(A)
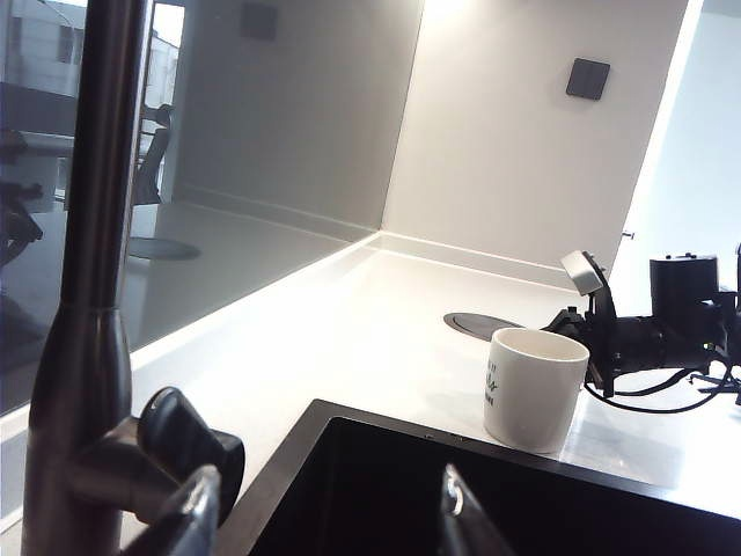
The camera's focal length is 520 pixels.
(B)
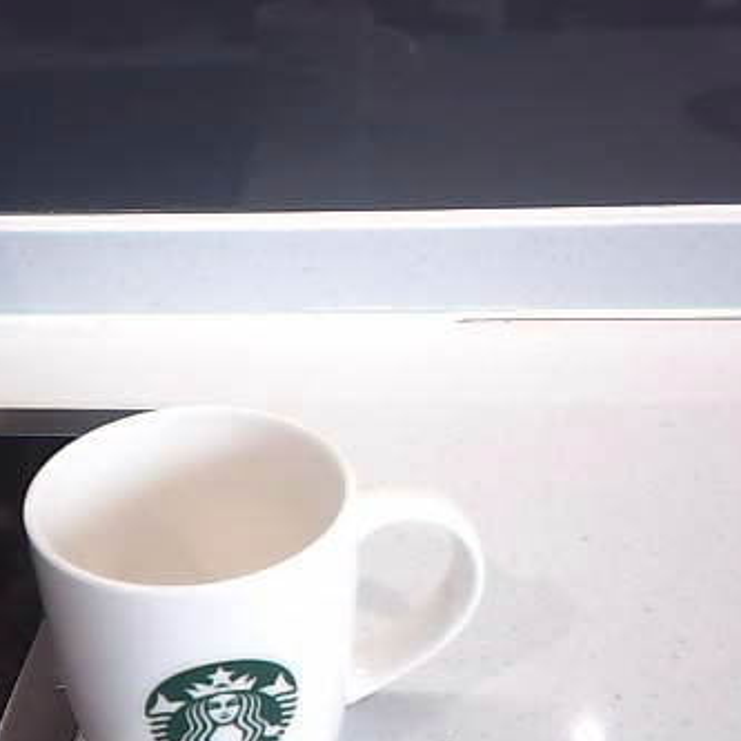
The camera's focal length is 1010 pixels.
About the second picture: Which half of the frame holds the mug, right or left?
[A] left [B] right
[A] left

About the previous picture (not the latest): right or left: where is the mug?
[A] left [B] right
[B] right

